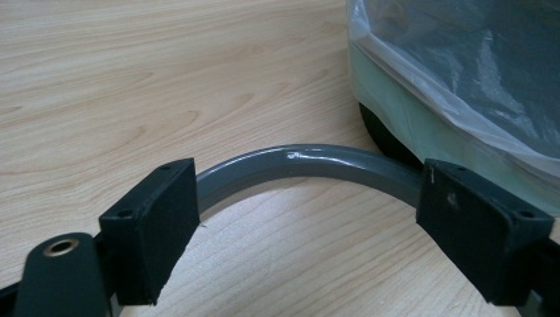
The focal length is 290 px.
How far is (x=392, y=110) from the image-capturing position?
16.3 cm

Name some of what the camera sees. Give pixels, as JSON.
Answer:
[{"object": "ring", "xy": [300, 164]}]

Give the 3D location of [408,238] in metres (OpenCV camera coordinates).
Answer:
(0.084, 0.052, 0.187)

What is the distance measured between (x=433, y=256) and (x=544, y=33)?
13.2 centimetres

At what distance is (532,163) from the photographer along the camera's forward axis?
0.424ft

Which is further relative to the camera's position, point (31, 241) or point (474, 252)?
point (31, 241)

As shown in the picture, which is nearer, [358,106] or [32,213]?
[32,213]

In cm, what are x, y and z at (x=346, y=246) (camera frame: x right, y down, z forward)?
(4.1, 5.4, 17.9)

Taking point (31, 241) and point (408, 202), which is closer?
point (31, 241)

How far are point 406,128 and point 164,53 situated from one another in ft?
0.76

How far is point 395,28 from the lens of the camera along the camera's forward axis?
0.471 feet

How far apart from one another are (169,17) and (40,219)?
241 mm

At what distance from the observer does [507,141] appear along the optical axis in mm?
131

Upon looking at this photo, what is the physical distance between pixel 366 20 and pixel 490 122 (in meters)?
0.08

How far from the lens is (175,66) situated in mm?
265

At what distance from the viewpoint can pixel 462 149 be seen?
14.5 cm

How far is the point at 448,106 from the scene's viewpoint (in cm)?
13.9

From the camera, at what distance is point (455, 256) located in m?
0.08
